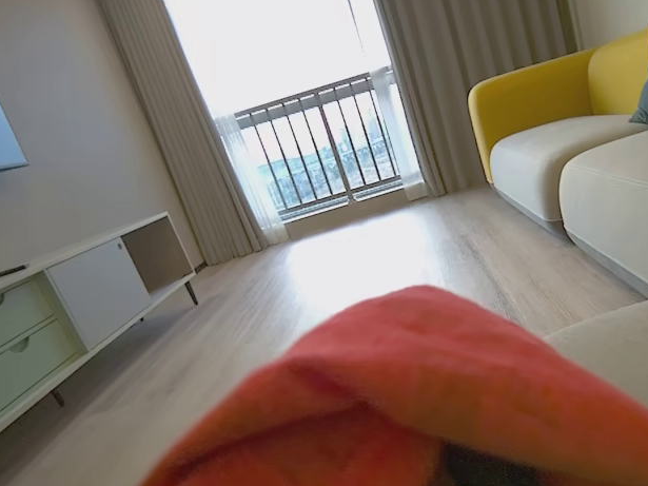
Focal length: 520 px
Question: I need the depth offset of the surface at <307, 195> relative to the surface at <487, 159>, please. (Unit: m) No need to be exact.
Answer: 1.1 metres

Question: I need to know if the surface at <469, 36> is closer than 5.7 metres to the camera. (yes/no)
Answer: yes

Question: How far into the scene is the surface at <615, 205>, counting from the camera (m)? No need to be exact.
Answer: 1.1 metres

